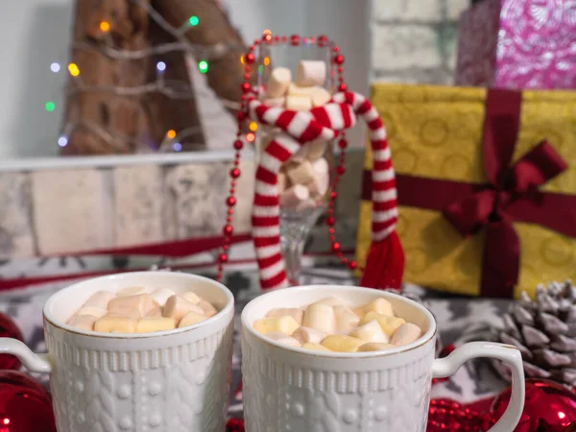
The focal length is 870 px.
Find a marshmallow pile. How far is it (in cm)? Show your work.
Location: (338, 327)
Opposite edges: (253, 324), (420, 329)
Size in the image = √((420 − 253)² + (329 − 324)²) = 167 px
True size ≈ 8.2 cm
Distance = focal length × true size / size in the image = 870 × 8.2 / 167 = 42.7 cm
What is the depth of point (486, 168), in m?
0.619
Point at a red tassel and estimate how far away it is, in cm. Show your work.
Location: (384, 264)
Opposite edges: (375, 287), (395, 231)
Size in the image = √((395 − 375)² + (287 − 231)²) = 59 px
True size ≈ 4.0 cm
Distance = focal length × true size / size in the image = 870 × 4.0 / 59 = 59.0 cm
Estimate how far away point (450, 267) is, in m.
0.643
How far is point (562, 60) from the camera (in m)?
0.672
